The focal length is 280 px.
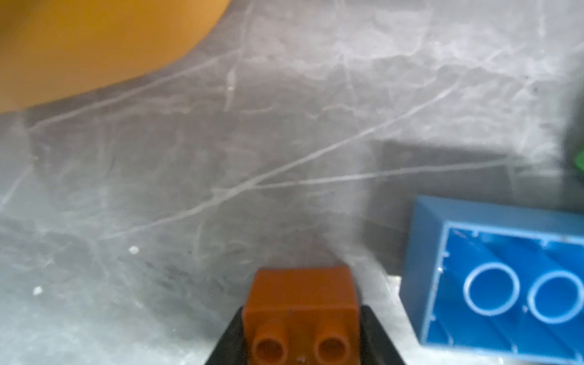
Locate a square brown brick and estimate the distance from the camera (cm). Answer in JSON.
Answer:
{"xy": [302, 300], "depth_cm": 7.9}

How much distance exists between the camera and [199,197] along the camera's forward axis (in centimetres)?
9.3

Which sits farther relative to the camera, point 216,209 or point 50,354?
point 50,354

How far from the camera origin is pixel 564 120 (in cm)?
7.6

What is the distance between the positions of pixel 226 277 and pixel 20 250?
0.07 m

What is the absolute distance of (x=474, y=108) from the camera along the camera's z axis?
0.256ft

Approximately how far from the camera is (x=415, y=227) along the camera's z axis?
0.08 meters

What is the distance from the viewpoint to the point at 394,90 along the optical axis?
7.9 cm

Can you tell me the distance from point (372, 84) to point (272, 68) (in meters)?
0.03

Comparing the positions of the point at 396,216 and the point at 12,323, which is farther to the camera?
the point at 12,323

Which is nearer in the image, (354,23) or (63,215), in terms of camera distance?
(354,23)

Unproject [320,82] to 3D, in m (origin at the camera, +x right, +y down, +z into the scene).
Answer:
(0.008, -0.027, 0.080)

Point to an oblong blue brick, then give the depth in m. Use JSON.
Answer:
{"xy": [552, 290], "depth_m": 0.073}

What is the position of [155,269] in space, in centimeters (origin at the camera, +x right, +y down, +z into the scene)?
(-4.6, 2.7, 10.1)

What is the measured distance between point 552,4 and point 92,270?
16.0 cm

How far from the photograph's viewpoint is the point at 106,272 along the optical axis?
0.10 m

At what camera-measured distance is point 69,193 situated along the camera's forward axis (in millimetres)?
97

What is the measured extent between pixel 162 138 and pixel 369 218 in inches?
2.70

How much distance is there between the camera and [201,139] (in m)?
0.09
